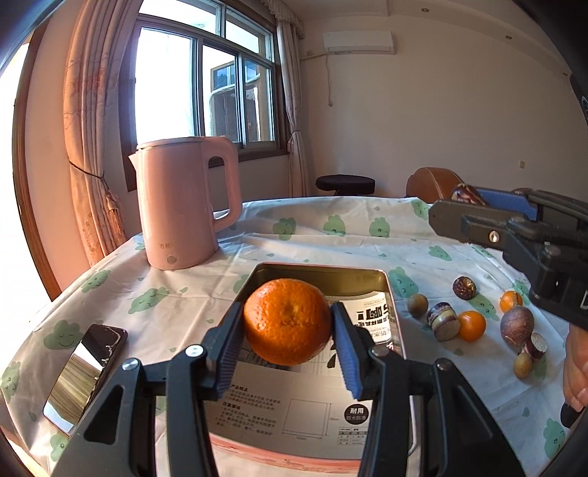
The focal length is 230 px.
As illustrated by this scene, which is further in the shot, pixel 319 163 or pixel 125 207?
pixel 319 163

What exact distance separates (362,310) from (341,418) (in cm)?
12.9

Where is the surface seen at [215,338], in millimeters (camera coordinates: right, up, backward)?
(-30, -36, -85)

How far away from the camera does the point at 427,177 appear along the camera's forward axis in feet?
4.35

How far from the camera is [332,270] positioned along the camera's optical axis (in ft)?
0.82

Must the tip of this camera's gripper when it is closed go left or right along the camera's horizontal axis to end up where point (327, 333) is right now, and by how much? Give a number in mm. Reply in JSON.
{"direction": "right", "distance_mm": 20}

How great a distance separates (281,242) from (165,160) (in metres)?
0.24

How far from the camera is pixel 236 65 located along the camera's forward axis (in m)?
1.38

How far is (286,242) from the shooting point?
40.0cm

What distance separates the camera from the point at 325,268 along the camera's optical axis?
25.1 cm

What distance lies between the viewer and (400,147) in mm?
2055

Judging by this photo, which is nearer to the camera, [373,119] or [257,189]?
[257,189]

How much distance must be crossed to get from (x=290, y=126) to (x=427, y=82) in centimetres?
167.2

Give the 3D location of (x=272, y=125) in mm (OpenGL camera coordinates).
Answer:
(-158, 1308, -2069)

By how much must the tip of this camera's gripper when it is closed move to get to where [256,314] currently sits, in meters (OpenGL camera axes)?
(-0.014, 0.005, 0.029)

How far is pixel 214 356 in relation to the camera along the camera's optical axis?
0.241 ft

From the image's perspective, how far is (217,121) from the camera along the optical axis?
1426mm

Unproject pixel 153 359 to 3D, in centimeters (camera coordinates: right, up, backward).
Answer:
(-13.7, -11.2, -18.1)

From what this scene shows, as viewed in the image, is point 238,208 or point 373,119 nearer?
point 238,208

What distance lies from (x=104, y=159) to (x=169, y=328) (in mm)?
883

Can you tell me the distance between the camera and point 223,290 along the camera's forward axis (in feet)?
0.94

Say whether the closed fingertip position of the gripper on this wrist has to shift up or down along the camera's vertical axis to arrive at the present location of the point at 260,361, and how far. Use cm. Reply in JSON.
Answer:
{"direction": "down", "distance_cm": 6.6}

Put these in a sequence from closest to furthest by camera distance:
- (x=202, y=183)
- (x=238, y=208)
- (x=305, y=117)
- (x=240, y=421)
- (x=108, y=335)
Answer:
1. (x=240, y=421)
2. (x=108, y=335)
3. (x=202, y=183)
4. (x=238, y=208)
5. (x=305, y=117)

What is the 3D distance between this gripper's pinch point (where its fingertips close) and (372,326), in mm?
127

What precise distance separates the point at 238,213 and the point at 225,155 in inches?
4.17

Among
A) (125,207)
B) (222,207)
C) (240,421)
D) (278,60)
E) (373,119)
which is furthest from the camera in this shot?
(373,119)
